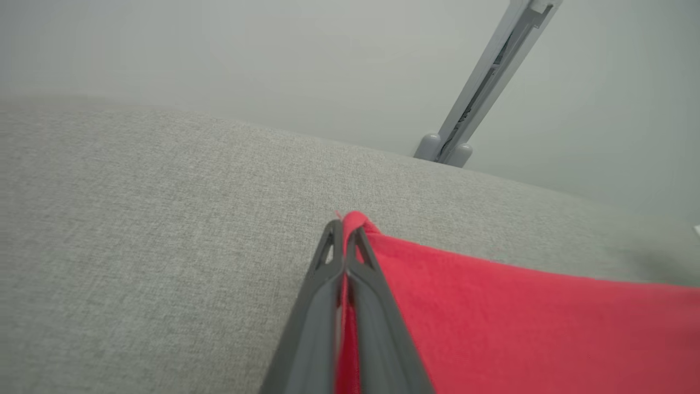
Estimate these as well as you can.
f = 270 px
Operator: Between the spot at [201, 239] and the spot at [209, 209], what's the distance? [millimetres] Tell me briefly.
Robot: I get 24 millimetres.
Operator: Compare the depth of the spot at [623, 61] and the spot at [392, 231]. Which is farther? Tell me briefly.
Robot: The spot at [623, 61] is more distant.
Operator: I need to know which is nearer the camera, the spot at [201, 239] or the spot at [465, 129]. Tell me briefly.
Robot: The spot at [201, 239].
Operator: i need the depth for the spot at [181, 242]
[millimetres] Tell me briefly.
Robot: The camera is 142 millimetres from the spot at [181, 242].
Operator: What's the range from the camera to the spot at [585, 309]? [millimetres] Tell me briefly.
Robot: Maybe 152 millimetres.
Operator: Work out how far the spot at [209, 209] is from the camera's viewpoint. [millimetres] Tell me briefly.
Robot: It's roughly 162 millimetres from the lens.
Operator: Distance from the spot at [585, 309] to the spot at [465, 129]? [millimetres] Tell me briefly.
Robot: Roughly 490 millimetres in a straight line.
